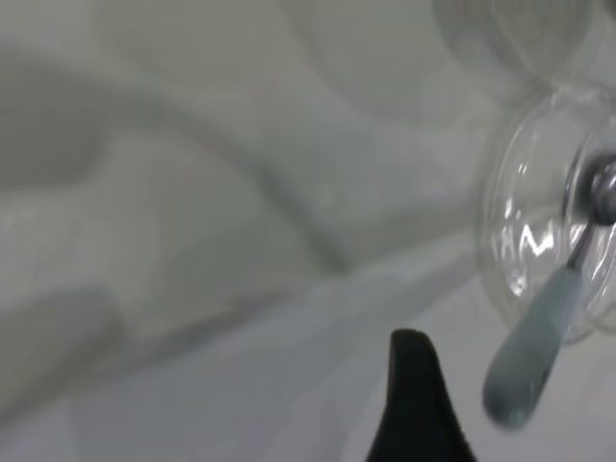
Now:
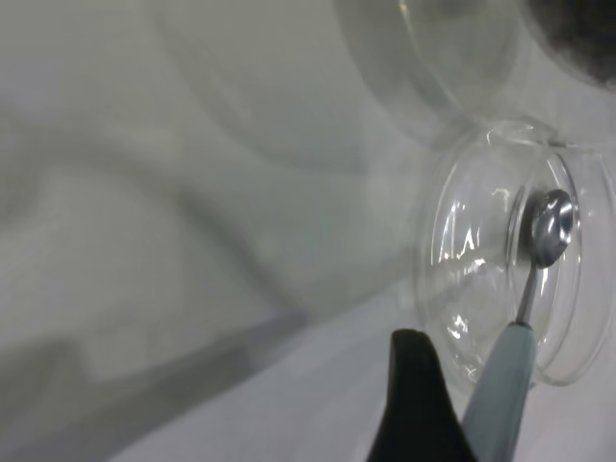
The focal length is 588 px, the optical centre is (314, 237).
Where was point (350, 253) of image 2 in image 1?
[420, 196]
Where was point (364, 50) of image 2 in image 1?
[444, 11]
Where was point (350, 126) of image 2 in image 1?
[427, 80]
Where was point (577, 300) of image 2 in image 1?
out of view
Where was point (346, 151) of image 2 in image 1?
[421, 103]
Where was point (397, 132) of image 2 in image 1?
[470, 88]
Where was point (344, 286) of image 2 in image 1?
[412, 225]
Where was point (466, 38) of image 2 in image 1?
[542, 4]
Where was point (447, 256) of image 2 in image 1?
[509, 209]
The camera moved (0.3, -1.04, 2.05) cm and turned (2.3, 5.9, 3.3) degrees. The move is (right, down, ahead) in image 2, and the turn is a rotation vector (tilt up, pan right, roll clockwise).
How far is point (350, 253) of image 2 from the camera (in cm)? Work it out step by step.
Same point in image 1: (420, 196)
Lens distortion: small
Corrected for the turn = (420, 196) rotated by (-2.3, -5.9, -3.3) degrees = (356, 216)
Shift in y = 216 - 253 = -37 px
Pixels from centre = 216 - 237 = -21 px
Depth = (focal length × move down - pixels from centre × move ahead) / shift = (588 × (-1.04) - (-21) × 2.05) / (-37) = (-611.52 - (-43.05)) / (-37) = -568.47 / (-37) = 15.4 cm
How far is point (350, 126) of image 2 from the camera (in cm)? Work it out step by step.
Same point in image 1: (427, 80)
Lens distortion: small
Corrected for the turn = (427, 80) rotated by (-2.3, -5.9, -3.3) degrees = (356, 103)
Shift in y = 103 - 126 = -23 px
Pixels from centre = 103 - 237 = -134 px
Depth = (focal length × move down - pixels from centre × move ahead) / shift = (588 × (-1.04) - (-134) × 2.05) / (-23) = (-611.52 - (-274.7)) / (-23) = -336.82 / (-23) = 14.6 cm
